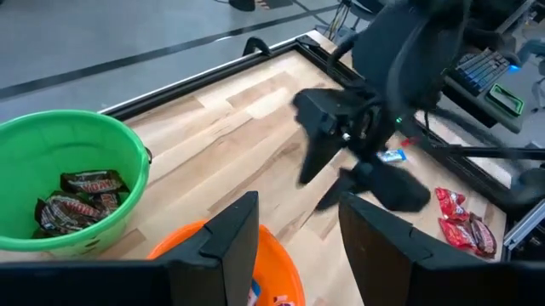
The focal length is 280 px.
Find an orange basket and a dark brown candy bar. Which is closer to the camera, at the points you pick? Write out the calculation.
Orange basket: pixel (275, 270), depth ~ 31.5 cm
Dark brown candy bar: pixel (89, 182), depth ~ 37.4 cm
Comparison: 31.5 < 37.4
Answer: orange basket
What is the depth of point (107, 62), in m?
1.720
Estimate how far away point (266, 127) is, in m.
0.604
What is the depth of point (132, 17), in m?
2.067
